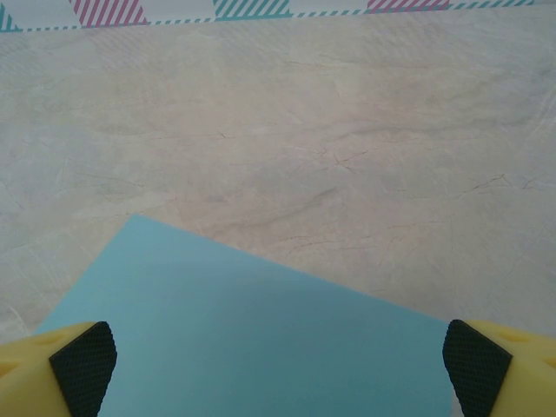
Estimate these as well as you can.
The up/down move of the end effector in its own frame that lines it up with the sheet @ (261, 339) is 53mm down.
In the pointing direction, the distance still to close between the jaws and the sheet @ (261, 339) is 49mm.
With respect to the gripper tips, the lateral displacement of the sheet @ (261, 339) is 8mm left.
